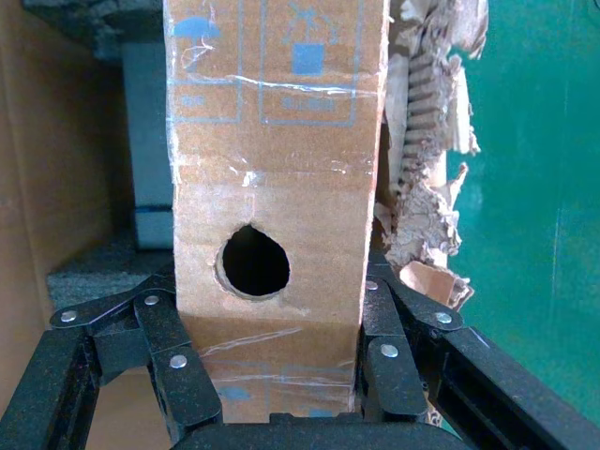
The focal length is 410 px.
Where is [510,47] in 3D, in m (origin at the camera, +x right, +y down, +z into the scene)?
(0.183, -0.156, 0.374)

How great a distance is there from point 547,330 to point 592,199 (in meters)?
0.142

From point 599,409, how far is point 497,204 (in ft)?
0.923

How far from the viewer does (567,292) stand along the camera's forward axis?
441 millimetres

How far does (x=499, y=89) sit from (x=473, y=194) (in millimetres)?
96

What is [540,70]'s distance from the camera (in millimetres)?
382

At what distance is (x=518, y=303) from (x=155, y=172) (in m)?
0.388

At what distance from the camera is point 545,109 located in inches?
15.38

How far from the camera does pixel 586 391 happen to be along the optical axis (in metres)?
0.476

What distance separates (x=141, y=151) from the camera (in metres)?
0.365

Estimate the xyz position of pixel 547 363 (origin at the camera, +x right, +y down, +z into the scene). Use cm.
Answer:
(26.6, 15.0, 46.1)

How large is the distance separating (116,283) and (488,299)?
1.184ft

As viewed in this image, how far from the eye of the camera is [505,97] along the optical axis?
0.384 m

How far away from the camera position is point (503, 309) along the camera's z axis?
1.439ft

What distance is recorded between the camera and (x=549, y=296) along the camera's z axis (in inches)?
17.35

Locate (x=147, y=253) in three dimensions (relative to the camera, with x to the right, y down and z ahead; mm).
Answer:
(-140, 26, 365)

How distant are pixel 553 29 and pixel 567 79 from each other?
46 millimetres

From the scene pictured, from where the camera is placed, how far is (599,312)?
1.481ft
